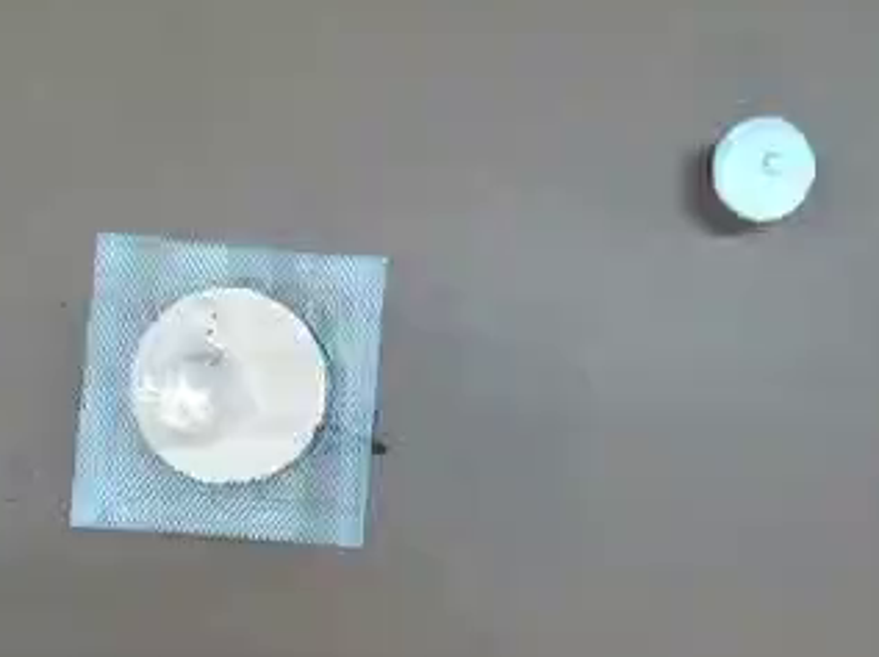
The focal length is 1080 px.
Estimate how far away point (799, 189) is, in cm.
55.2
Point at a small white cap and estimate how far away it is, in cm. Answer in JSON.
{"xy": [763, 164], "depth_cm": 55.1}
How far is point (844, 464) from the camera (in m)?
0.592
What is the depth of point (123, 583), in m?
0.595
